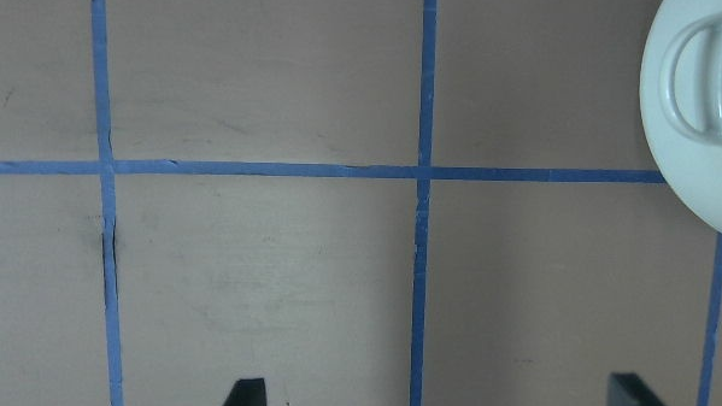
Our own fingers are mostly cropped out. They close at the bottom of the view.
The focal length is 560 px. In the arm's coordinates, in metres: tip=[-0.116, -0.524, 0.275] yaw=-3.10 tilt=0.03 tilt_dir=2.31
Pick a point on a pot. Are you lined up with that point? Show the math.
Pot: at (705, 103)
Where the gripper would land: (397, 217)
Offset right in the picture ≈ 0.175 m
Offset up in the picture ≈ 0.085 m
Picture right, in the arm's axes = (cos(yaw), sin(yaw)) = (cos(-3.10), sin(-3.10)) = (-0.999, -0.042)
Picture up, in the arm's axes = (-sin(yaw), cos(yaw)) = (0.042, -0.999)
Move = offset right × picture right + offset up × picture up = 0.175 × (-0.999, -0.042) + 0.085 × (0.042, -0.999) = (-0.171, -0.092) m
Goal = tip + move = (-0.116, -0.524) + (-0.171, -0.092) = (-0.287, -0.616) m
Length of the move = √((-0.171)² + (-0.092)²) = 0.194 m
Lined up (within 0.02 m)? 0.194 ≥ 0.02, so no
